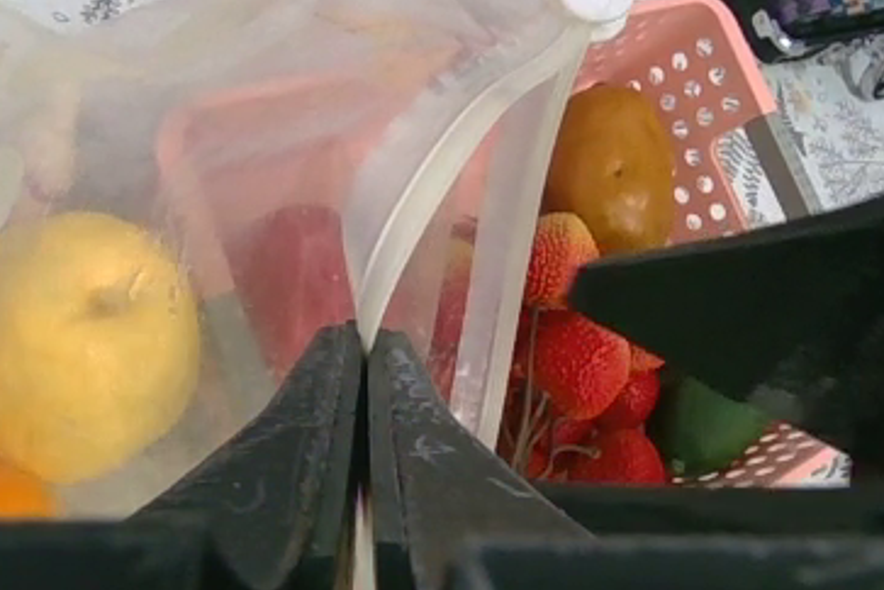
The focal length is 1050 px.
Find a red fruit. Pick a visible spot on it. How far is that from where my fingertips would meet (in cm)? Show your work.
Where the fingertips would meet: at (362, 348), depth ≈ 14.9 cm
Red fruit: at (583, 352), depth ≈ 38.3 cm
Forward = object depth - fingertip depth = 38.3 - 14.9 = 23.4 cm
Right of the fingertips ≈ 7.7 cm
Down from the fingertips ≈ 3.1 cm
Total distance = sqrt(forward^2 + right^2 + down^2) = sqrt(23.4^2 + 7.7^2 + 3.1^2) = 24.8 cm
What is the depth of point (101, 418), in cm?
26.9
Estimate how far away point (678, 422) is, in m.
0.445
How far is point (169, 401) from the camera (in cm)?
28.1
